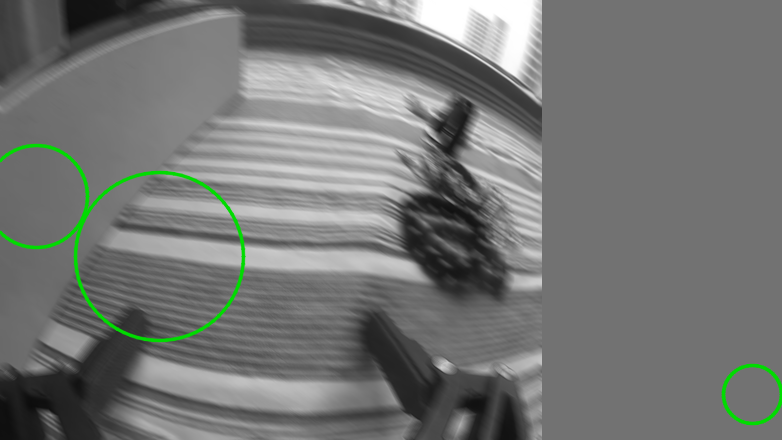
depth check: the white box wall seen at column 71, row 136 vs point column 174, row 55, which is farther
point column 174, row 55
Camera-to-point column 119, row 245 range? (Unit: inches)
5.1 in
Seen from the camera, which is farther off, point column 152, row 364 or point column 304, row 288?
point column 304, row 288
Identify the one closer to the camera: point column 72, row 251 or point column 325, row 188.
point column 72, row 251
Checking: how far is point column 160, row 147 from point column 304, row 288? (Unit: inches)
5.0 in
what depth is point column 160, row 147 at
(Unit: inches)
6.2 in
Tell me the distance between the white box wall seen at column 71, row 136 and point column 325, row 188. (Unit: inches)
5.9 in
